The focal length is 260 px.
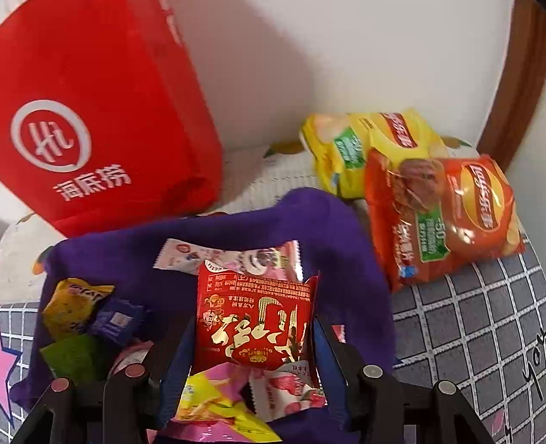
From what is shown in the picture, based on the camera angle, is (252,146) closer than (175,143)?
No

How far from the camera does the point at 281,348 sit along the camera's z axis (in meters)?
0.098

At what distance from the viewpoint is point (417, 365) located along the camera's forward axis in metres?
0.167

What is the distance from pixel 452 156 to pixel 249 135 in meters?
0.283

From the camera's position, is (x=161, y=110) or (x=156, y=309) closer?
(x=161, y=110)

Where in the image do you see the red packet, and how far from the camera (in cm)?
(255, 321), 10.1 cm

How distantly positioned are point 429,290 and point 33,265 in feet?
1.670

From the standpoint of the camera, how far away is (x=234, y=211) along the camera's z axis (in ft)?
0.920

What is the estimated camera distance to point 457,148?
1.026 feet

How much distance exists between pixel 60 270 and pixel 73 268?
1.8cm

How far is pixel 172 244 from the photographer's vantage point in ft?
0.737

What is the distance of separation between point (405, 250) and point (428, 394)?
141 mm

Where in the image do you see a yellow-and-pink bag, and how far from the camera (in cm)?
(223, 410), 12.2 cm

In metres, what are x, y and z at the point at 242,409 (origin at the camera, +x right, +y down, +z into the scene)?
(-0.017, 0.111, 0.128)

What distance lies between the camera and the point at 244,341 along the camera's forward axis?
97mm

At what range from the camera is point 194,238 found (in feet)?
0.758

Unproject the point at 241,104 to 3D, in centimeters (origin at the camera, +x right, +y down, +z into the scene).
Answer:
(-3.6, -14.5, 29.9)

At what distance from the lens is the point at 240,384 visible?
133 millimetres

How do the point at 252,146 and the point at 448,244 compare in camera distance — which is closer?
the point at 448,244
